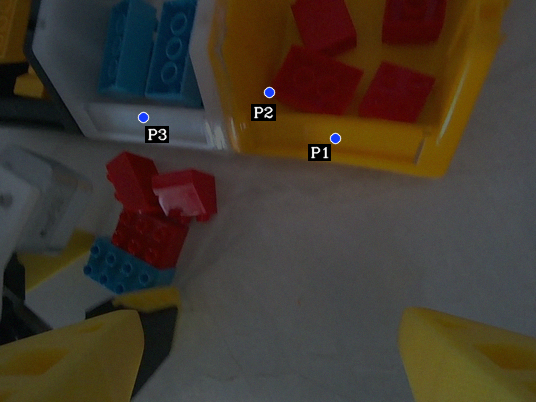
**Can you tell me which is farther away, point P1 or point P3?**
Seen from the camera, of point P1 and point P3 the further one is point P3.

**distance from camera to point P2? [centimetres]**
In camera coordinates, point P2 has a depth of 20.9 cm.

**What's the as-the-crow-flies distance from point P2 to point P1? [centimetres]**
The distance of point P2 from point P1 is about 5.9 cm.

